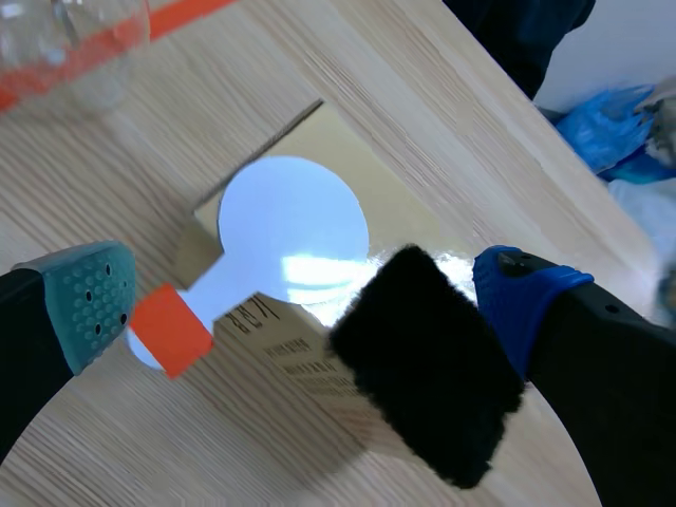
**Question:** What depth would a depth sensor at the camera report for pixel (57,325) in meters?
**Answer:** 0.082m.

**Question:** the depth at pixel (604,320) in meters?
**Answer:** 0.072m.

**Question:** Calculate the distance from pixel (199,177) to pixel (604,320). [meters]
**Answer:** 0.265m.

**Question:** How far does the camera sit from pixel (579,51) in meters?
**Answer:** 1.423m.

**Question:** From the camera, how far is pixel (288,120) in meters?
**Answer:** 0.328m.

**Question:** In this image, is pixel (588,107) over 2.2m away from the camera? Return a boolean.
**Answer:** False

